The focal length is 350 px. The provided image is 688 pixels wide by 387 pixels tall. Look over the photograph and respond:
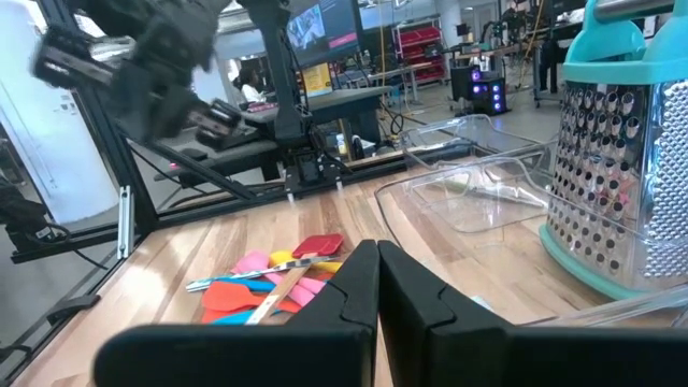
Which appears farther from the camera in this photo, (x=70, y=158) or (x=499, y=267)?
(x=70, y=158)

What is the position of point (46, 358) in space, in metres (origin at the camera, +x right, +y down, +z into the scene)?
(-0.351, 0.189, 0.407)

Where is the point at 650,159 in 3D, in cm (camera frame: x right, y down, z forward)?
(22.7, -2.8, 25.8)

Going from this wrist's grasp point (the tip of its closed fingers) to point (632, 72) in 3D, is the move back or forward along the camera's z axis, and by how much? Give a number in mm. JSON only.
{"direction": "forward", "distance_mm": 143}

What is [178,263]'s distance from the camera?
576mm

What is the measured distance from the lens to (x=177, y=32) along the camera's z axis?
343 mm

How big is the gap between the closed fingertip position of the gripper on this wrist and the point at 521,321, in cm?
27.2

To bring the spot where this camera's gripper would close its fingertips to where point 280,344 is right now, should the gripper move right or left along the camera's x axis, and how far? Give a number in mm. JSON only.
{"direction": "left", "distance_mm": 17}

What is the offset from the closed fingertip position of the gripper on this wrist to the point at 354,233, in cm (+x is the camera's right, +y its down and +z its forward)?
(0.2, 3.9, 43.8)

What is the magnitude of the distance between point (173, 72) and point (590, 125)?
395 mm

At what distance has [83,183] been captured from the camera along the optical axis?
139.69 inches

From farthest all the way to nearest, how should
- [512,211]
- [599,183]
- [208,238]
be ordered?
[208,238] > [512,211] > [599,183]

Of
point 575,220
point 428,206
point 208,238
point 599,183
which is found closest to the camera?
point 599,183

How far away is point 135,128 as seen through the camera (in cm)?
31.2

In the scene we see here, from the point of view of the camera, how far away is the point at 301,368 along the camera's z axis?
1.37 inches

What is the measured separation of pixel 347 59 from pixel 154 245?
2.443ft

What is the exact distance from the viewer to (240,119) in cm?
40.8

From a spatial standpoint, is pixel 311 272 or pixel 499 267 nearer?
pixel 499 267

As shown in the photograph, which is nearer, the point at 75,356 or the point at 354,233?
the point at 75,356

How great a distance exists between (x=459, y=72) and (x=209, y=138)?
4870 millimetres

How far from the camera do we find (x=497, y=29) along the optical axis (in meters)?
4.506

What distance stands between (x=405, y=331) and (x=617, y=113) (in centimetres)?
29.9

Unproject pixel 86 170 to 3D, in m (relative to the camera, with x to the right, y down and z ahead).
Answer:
(-2.648, -0.272, 3.538)

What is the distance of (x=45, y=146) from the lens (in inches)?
131.46

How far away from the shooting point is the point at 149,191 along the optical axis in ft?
2.495

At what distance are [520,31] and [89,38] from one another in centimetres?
500.6

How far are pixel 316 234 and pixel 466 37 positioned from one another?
4.920 m
